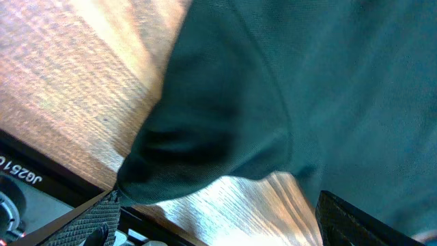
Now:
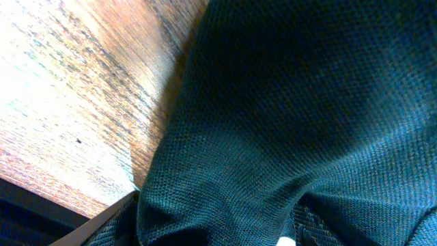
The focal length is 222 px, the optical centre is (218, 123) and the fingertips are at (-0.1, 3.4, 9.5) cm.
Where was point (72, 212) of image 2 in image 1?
[88, 182]
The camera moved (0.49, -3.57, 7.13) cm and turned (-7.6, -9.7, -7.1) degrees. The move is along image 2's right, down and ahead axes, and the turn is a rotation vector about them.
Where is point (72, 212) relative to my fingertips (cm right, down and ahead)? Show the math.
Same point in image 1: (88, 182)
Lens distortion: small
Without the rotation = (88, 182) rotated by (7.6, 9.7, 7.1) degrees = (133, 135)
Shift in y = 135 - 212 = -77 px
Pixels from centre = 135 - 123 = 12 px
Depth = (focal length × move down - pixels from centre × move ahead) / shift = (222 × (-3.57) - 12 × 7.13) / (-77) = (-792.54 - 85.56) / (-77) = -878.1 / (-77) = 11.4 cm
Right of the camera ≈ -7.6 cm
Down from the camera ≈ 4.7 cm
Offset = (right, down, depth) - fingertips = (-7.6, 4.7, 11.4) - (-0.1, 3.4, 9.5) = (-7.5, 1.3, 1.9) cm
Is that point where the fingertips would close? no
